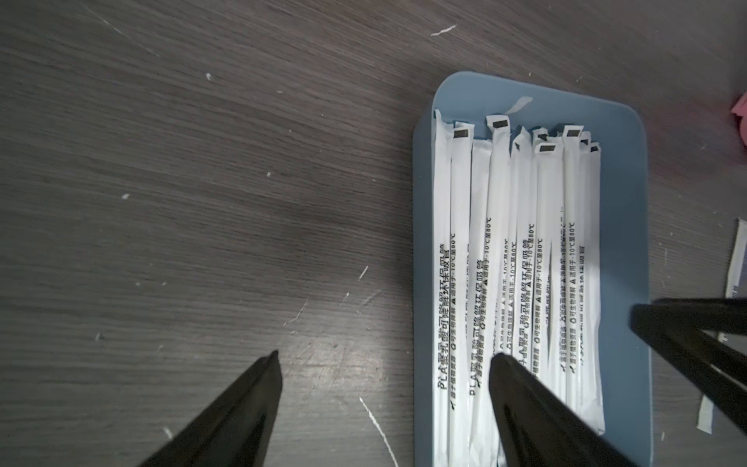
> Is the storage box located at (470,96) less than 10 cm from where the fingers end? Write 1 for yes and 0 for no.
0
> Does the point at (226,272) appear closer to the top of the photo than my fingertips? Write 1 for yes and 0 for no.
1
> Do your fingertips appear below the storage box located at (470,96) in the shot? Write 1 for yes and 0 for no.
1
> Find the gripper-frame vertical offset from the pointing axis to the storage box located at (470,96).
up 8.2 cm
